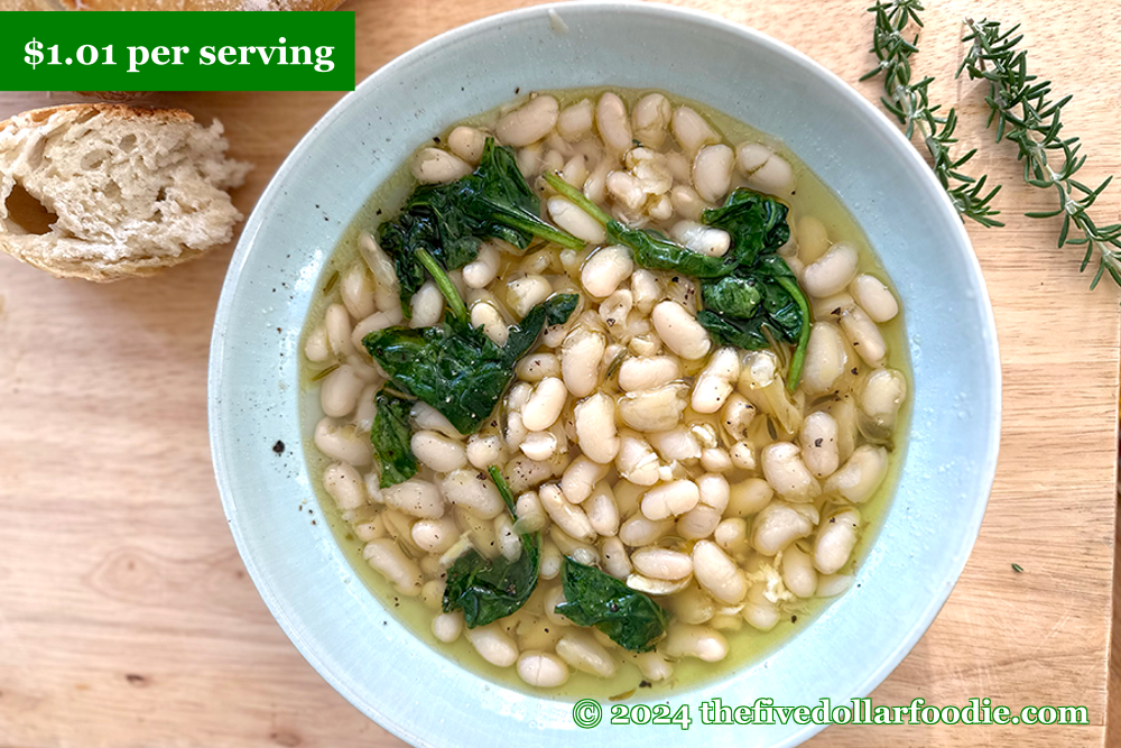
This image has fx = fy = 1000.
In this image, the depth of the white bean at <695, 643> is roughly two hundred fifty-seven millimetres.
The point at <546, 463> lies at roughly two hundred fifty-six millimetres from the camera.
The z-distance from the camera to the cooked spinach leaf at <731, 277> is two hundred fifty-four millimetres.
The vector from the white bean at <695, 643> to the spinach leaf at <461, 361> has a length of ninety-four millimetres.
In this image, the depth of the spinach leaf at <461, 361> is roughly two hundred fifty-six millimetres.
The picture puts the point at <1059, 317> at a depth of two hundred sixty-one millimetres.
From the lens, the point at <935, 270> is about two hundred thirty-seven millimetres away.
